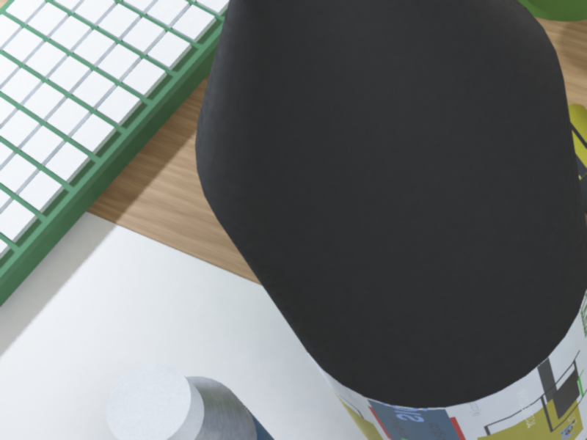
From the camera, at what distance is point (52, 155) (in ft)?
1.949

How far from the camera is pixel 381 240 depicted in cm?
25.5

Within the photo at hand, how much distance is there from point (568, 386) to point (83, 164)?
1.003ft

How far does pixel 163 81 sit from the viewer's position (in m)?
0.598

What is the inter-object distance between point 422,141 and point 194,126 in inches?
14.22

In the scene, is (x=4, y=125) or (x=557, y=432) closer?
(x=557, y=432)

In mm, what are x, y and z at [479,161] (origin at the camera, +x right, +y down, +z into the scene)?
(39, -12, 252)

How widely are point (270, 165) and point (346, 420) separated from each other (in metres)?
0.264

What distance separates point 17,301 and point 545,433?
11.77 inches

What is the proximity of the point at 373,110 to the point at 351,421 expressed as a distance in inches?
11.01

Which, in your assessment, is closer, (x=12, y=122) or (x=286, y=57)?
(x=286, y=57)

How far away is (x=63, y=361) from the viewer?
21.76 inches

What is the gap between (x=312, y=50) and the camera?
234 millimetres

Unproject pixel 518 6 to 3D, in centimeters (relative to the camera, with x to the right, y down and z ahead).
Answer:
(5.2, -4.9, 27.8)

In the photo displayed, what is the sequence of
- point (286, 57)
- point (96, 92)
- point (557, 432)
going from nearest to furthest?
point (286, 57)
point (557, 432)
point (96, 92)

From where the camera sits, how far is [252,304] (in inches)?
21.24

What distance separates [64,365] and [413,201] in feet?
1.097

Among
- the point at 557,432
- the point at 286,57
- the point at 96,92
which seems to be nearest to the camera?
the point at 286,57

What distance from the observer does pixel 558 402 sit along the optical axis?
1.151 feet

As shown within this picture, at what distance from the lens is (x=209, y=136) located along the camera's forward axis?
27.4cm

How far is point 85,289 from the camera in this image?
1.866 feet

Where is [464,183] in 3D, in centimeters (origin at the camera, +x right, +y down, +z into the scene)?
(3.6, -0.8, 25.2)

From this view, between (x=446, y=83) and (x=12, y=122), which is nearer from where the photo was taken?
(x=446, y=83)
